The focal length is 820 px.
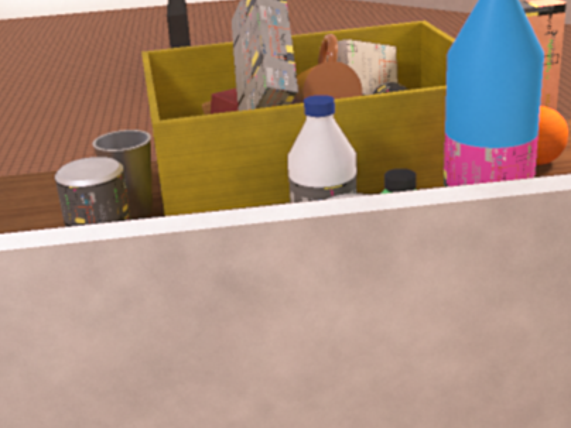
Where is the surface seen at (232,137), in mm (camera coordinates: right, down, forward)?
(-56, -80, 862)

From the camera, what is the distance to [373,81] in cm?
108.2

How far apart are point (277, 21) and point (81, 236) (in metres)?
0.520

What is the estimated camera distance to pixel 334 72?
35.79 inches

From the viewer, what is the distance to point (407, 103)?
0.884m

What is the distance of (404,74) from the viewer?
118.3 centimetres

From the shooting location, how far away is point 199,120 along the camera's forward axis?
84.7cm

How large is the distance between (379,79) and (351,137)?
231mm

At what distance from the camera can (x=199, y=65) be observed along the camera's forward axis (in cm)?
112.0

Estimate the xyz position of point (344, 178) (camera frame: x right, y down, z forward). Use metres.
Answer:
(0.058, -0.035, 0.808)

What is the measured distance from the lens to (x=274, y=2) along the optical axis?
3.042ft

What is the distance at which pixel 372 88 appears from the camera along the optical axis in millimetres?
1079

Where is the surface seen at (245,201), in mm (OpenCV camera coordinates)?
(-44, -14, 896)

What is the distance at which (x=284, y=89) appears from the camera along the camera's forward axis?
0.866 m
